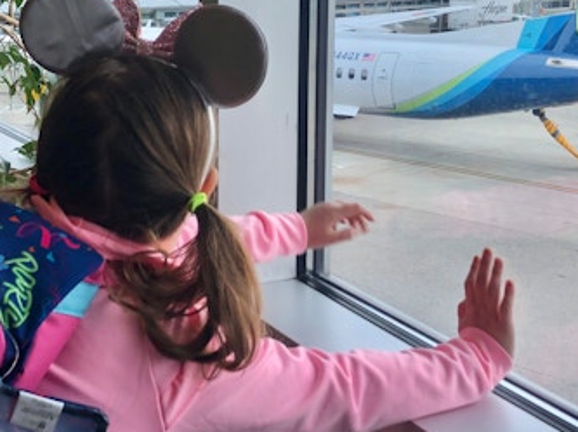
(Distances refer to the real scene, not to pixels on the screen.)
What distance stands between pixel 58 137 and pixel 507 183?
2.44 feet

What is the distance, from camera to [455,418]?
129cm

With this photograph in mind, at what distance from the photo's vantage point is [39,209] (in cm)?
118

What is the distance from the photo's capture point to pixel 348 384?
1201mm

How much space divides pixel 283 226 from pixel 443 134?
34cm

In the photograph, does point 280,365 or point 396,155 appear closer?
point 280,365

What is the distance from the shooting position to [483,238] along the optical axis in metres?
1.65

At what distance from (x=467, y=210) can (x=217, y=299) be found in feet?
2.21

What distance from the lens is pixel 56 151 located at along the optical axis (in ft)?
3.87

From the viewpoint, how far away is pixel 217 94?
123cm

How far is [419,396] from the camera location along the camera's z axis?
1.24 metres

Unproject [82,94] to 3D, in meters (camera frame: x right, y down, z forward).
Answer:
(-0.23, -0.14, 1.17)

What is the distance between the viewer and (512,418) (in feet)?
4.34

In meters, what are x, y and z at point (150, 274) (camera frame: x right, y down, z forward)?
(-0.15, 0.06, 1.14)

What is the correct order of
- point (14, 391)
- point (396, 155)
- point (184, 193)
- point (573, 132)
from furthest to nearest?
1. point (396, 155)
2. point (573, 132)
3. point (184, 193)
4. point (14, 391)

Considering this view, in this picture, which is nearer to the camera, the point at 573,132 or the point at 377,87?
the point at 573,132

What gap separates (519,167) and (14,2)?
3.96 ft

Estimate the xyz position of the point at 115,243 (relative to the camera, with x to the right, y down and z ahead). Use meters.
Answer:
(-0.19, 0.03, 1.17)

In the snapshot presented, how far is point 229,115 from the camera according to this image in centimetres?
177

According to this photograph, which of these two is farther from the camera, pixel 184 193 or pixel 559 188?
pixel 559 188

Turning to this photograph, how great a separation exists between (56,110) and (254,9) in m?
0.62

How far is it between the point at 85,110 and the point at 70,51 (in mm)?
89

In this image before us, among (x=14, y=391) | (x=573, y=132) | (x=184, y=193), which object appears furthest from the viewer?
(x=573, y=132)
